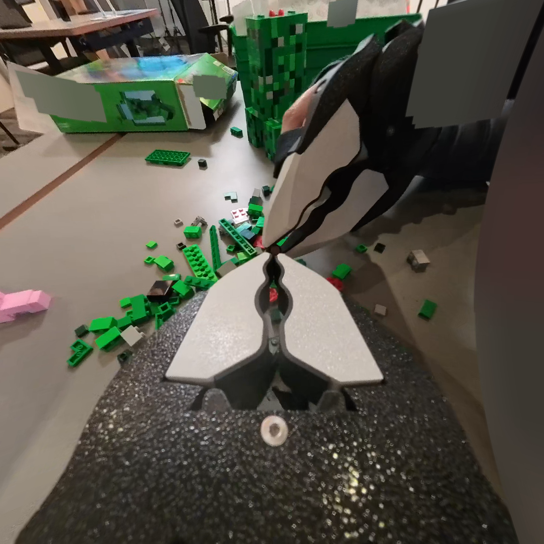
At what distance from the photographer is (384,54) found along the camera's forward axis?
0.397 ft

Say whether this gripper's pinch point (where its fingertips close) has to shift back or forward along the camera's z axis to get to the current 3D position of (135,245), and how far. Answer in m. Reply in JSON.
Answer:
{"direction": "forward", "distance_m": 0.104}

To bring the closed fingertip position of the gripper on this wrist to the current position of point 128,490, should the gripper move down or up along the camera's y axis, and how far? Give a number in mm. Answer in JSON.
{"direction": "down", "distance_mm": 49}

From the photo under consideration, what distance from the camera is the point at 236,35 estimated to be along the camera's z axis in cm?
34.0

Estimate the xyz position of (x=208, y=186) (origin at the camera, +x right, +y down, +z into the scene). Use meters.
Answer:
(-0.088, -0.119, 0.315)

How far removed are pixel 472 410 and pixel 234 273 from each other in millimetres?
170

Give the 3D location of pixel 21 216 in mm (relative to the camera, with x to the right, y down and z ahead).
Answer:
(-319, -71, 291)

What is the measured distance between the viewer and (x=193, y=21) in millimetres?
1505

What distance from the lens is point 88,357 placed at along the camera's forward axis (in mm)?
174

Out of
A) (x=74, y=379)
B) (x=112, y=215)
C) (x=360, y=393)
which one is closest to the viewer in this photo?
(x=360, y=393)

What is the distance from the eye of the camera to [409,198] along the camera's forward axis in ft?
0.900

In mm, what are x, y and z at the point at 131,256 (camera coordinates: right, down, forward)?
(-147, -16, 239)

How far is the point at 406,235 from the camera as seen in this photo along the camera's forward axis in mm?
238

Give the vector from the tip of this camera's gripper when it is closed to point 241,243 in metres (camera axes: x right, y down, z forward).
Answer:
(-0.031, -0.019, 0.085)

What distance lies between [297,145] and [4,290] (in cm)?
29.8

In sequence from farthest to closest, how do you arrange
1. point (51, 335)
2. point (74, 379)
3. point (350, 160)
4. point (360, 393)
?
point (51, 335) → point (74, 379) → point (350, 160) → point (360, 393)

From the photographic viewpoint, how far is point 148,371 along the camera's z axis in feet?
0.214

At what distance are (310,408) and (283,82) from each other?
368 millimetres

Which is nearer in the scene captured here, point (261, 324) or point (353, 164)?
point (261, 324)

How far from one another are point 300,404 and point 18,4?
3.836 meters

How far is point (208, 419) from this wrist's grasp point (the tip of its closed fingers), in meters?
0.103

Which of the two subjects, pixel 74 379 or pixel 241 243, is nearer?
pixel 74 379

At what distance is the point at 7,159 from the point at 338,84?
0.576 metres

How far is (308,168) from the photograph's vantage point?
0.129 meters

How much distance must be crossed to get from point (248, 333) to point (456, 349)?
171mm

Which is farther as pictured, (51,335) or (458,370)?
(51,335)

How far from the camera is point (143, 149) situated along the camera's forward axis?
394 mm
